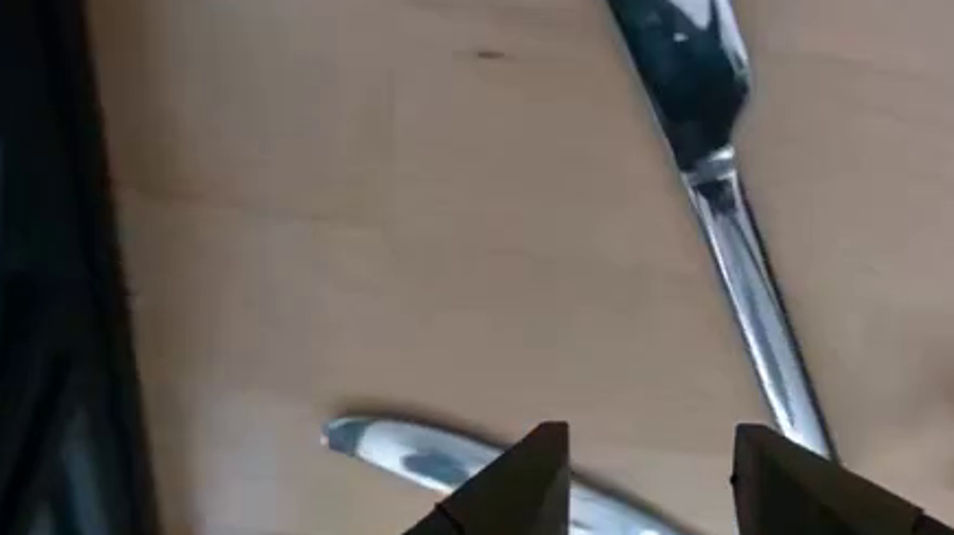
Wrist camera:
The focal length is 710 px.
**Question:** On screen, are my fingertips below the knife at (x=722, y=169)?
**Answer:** yes

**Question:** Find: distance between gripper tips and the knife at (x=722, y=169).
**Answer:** 0.06 m

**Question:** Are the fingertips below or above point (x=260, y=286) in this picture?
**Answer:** below

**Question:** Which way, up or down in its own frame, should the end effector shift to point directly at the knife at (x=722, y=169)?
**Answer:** up

